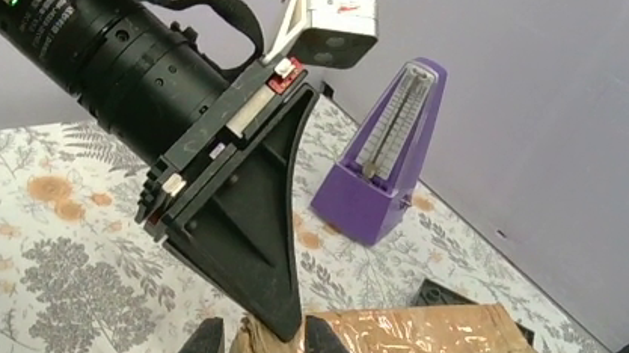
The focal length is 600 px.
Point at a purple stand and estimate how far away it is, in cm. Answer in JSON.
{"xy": [364, 207], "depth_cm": 67.5}
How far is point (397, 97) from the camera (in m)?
0.63
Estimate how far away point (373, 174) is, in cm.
66.9
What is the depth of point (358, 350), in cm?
28.5
